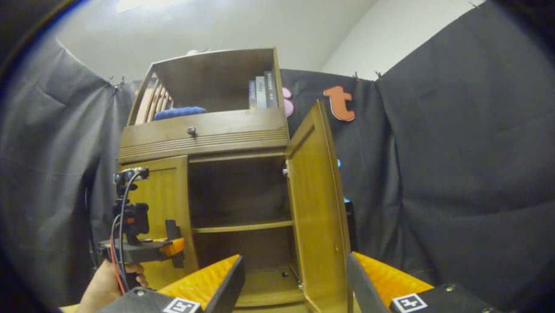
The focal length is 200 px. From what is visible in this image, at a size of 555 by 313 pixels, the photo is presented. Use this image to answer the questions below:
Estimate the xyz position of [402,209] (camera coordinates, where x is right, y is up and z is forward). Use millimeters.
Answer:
(689, -322, 889)

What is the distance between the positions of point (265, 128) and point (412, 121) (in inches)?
34.01

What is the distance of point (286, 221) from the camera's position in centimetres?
51.4

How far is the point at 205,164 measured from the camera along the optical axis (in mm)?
549

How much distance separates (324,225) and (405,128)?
3.193 feet

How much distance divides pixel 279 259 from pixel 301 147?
0.650m

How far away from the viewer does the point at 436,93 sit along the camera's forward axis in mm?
720

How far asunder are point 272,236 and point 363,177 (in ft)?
1.827

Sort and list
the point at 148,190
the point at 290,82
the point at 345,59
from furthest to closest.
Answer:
the point at 345,59 > the point at 290,82 > the point at 148,190

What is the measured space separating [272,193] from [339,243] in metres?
0.606

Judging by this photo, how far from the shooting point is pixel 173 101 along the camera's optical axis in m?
0.981

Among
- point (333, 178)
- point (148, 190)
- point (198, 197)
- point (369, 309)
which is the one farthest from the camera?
point (198, 197)

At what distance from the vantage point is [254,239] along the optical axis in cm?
77.4

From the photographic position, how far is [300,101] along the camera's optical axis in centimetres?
105.6

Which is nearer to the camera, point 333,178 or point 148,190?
point 333,178

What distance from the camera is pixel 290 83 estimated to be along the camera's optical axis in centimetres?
110.3

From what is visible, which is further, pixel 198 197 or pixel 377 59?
pixel 377 59

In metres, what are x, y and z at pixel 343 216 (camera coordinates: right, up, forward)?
(0.087, -0.089, 0.236)

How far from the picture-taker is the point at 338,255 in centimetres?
24.0

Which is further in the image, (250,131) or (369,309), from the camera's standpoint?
(250,131)

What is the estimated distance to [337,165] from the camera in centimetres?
25.3

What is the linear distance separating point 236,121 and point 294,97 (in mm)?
619

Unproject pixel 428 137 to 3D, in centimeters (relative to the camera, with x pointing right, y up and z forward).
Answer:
(76.2, 13.2, 78.4)
